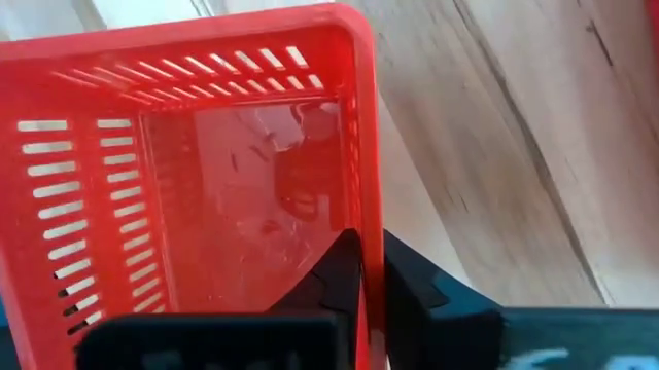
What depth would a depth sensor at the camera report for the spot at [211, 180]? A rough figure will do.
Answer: 15 cm
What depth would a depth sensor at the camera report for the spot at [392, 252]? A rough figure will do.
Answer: 9 cm
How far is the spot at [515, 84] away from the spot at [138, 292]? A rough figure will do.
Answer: 18 cm
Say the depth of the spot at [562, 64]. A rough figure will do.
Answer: 12 cm
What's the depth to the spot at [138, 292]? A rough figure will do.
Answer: 15 cm
